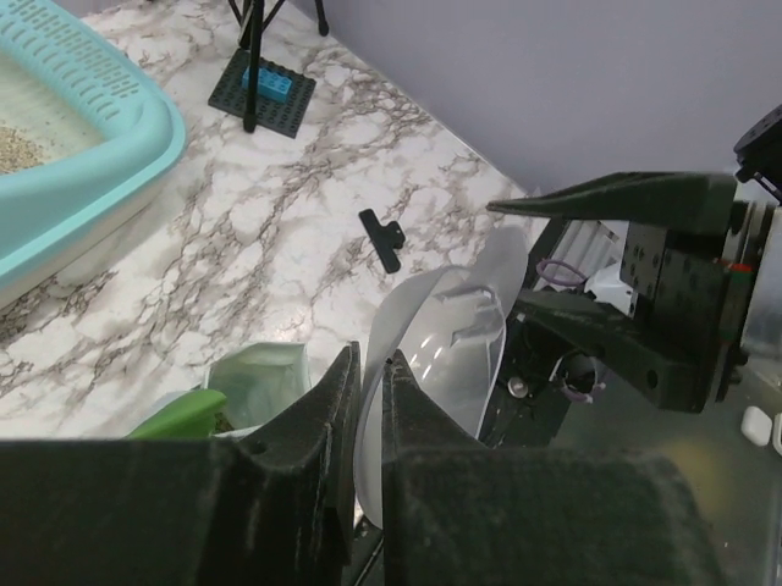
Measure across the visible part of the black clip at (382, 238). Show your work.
Physical span ≈ 4.6 cm
Edge pixels: (372, 244), (401, 230)
Span in pixels = √((401 - 372)² + (244 - 230)²) = 32 px
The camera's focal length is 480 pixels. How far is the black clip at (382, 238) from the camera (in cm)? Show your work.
Depth = focal length × physical span / span in pixels = 480 × 4.6 / 32 = 69.0 cm
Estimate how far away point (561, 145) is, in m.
0.79
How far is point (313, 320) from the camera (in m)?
0.58
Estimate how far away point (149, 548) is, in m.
0.03
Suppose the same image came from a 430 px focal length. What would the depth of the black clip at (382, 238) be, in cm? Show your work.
Depth = focal length × physical span / span in pixels = 430 × 4.6 / 32 = 61.8 cm
